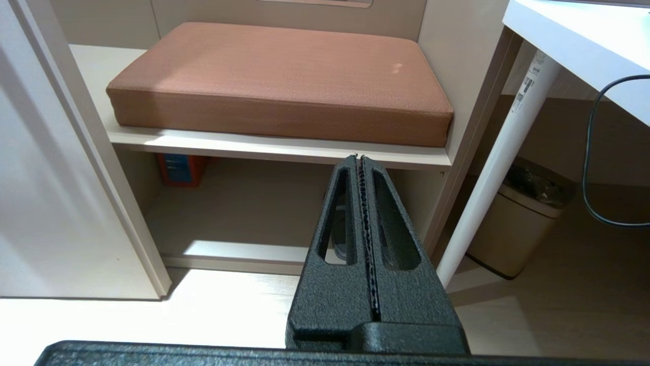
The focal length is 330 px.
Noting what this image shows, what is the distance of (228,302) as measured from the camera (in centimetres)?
84.6

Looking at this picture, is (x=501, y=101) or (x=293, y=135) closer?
(x=501, y=101)

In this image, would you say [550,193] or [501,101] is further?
[550,193]

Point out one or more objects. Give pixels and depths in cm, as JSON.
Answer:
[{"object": "cushioned bench", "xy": [279, 81], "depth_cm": 67.0}]

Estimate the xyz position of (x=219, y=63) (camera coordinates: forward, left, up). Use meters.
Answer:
(0.719, 0.233, 0.266)

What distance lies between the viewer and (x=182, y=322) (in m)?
0.80

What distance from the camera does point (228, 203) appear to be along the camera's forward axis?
3.327ft

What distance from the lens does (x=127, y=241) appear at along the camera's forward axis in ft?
2.25

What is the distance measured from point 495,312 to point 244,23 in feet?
3.48

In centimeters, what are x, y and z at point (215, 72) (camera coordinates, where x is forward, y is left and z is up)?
(68.2, 23.0, 23.3)

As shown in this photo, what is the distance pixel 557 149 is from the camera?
1.16 metres

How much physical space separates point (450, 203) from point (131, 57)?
37.15 inches

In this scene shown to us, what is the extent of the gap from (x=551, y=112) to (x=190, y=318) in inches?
48.84

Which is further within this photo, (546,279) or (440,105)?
(546,279)

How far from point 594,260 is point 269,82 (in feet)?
3.64

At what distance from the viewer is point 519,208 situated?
808 millimetres

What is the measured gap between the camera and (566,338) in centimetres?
82.9

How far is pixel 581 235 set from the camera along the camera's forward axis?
3.557 feet
